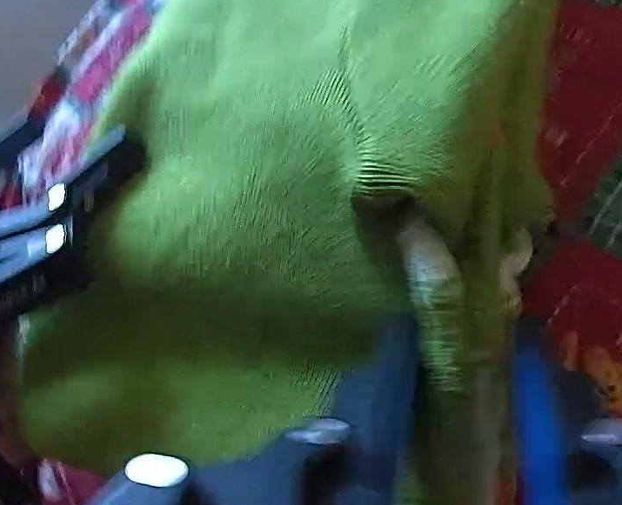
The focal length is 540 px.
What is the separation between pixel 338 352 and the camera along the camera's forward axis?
13.6 centimetres

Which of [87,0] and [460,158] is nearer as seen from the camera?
[460,158]

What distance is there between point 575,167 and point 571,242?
0.03m

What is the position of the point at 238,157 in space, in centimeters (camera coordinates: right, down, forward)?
(-2.4, -2.9, 16.8)

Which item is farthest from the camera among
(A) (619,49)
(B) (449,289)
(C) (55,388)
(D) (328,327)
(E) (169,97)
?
(E) (169,97)

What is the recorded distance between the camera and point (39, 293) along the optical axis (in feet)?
0.55

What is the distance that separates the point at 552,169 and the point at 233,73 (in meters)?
0.12

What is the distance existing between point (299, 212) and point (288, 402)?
0.05 m

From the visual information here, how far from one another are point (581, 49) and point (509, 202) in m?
0.09

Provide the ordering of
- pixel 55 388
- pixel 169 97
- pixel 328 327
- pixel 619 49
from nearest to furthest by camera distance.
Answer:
pixel 328 327, pixel 619 49, pixel 55 388, pixel 169 97

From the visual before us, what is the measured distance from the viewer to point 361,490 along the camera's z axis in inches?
2.90

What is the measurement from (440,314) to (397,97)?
0.190ft

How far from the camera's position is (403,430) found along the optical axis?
0.09 metres

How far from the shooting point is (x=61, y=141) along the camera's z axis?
0.39 meters

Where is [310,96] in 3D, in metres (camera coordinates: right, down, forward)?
(-0.001, -0.048, 0.162)

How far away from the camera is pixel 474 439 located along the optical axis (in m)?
0.10

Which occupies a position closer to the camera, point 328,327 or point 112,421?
point 328,327

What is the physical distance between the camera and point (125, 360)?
17.3 cm

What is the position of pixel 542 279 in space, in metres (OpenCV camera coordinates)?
(0.064, 0.008, 0.140)

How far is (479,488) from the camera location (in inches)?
4.04

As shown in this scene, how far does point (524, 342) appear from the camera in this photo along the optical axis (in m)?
0.10

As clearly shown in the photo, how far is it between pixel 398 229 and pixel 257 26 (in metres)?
0.14

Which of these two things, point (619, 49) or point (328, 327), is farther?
point (619, 49)
